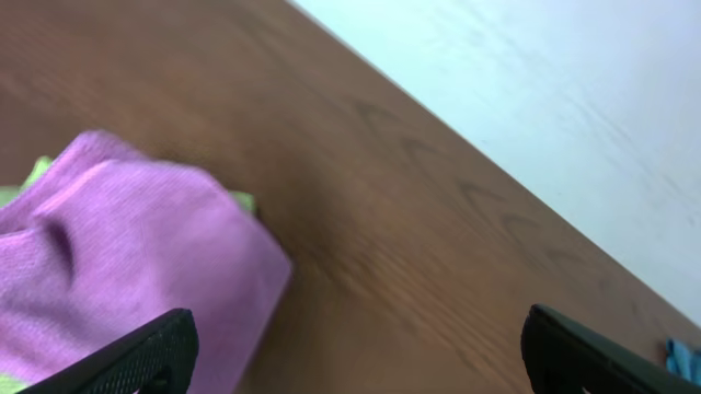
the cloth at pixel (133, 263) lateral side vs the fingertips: left
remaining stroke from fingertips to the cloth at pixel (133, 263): 8.6 cm
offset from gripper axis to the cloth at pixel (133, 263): left 11.9 cm, down 4.4 cm
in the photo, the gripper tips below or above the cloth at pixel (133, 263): below
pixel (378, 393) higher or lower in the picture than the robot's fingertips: lower
